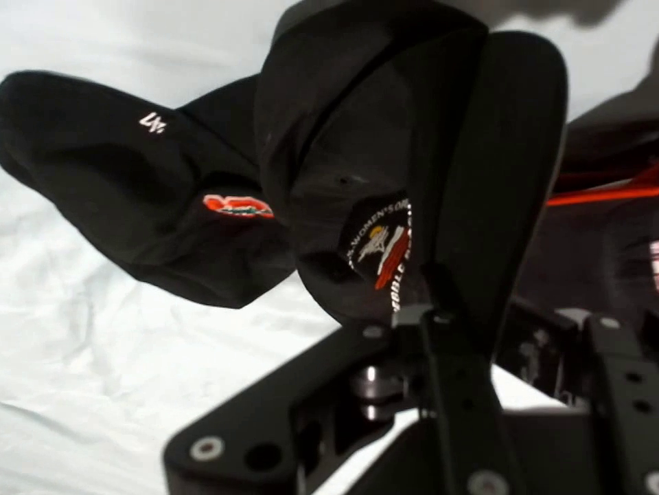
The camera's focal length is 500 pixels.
Operator: Where along the depth axis is pixel 501,443, counting from the camera? Measure in inches.
Robot: 3.0
Operator: I'd like to know the distance between the neighboring cap seen at 109,172 and pixel 55,366. Measure in inches.
Robot: 14.4
Operator: In this photo, does the neighboring cap seen at 109,172 lie less than 8in from the point the shot was taken from?
Robot: No
Operator: Pixel 204,243 is how far from pixel 576,413? Measure in inches.
Robot: 12.8
Operator: What's the z-distance of pixel 44,154 from the camera? Measure in inches.
Robot: 12.8
